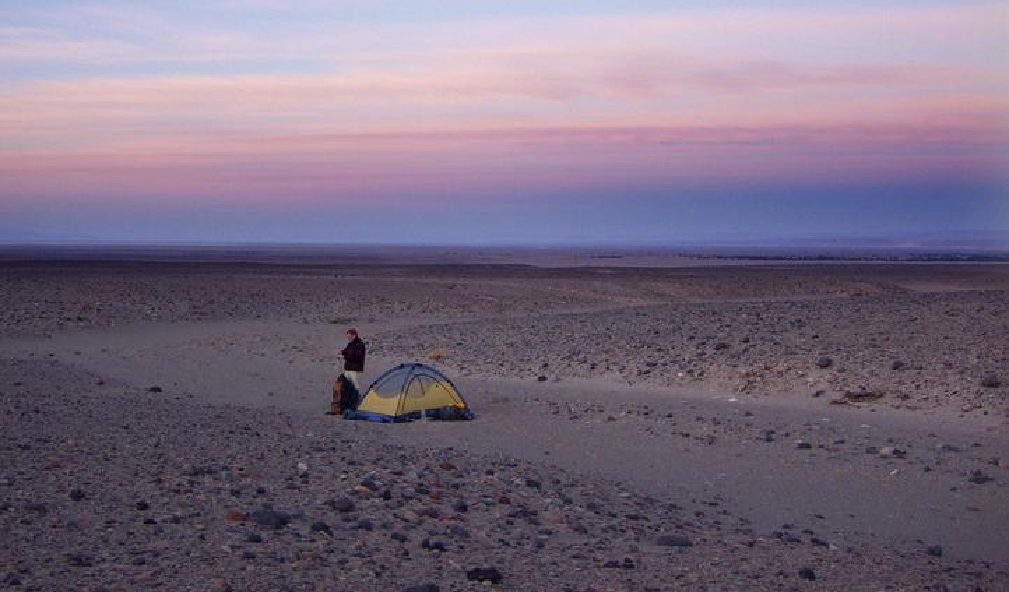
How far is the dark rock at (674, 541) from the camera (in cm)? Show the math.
Opposite edges: (656, 539), (692, 542)
Real size ~ 35.7 cm
Apparent size = sqrt((692 - 656)**2 + (542 - 539)**2) = 36 px
Focal length ~ 1110 px
Distance from the camera = focal length * real size / apparent size = 1110 * 35.7 / 36 = 1100.8 cm
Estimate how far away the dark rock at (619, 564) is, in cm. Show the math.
Opposite edges: (602, 564), (635, 563)
Real size ~ 29.0 cm
Apparent size = sqrt((635 - 602)**2 + (564 - 563)**2) = 33 px
Distance from the camera = focal length * real size / apparent size = 1110 * 29.0 / 33 = 975.5 cm
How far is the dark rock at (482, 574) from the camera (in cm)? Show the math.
Opposite edges: (466, 575), (502, 575)
Real size ~ 30.0 cm
Apparent size = 502 - 466 = 36 px
Distance from the camera = focal length * real size / apparent size = 1110 * 30.0 / 36 = 925.0 cm
